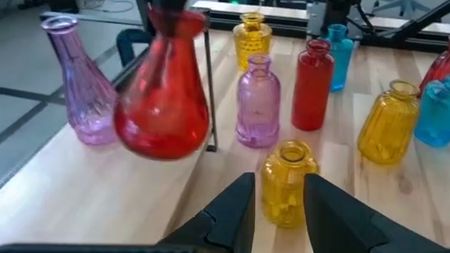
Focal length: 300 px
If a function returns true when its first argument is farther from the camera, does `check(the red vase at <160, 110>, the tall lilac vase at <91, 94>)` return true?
no
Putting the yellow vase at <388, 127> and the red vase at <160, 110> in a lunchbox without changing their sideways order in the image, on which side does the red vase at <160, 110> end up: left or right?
left
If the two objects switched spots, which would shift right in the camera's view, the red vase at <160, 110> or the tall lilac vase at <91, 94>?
the tall lilac vase
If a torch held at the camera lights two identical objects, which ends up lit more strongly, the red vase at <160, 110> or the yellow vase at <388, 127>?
the red vase
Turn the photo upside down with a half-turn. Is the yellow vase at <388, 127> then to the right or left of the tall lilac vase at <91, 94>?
left
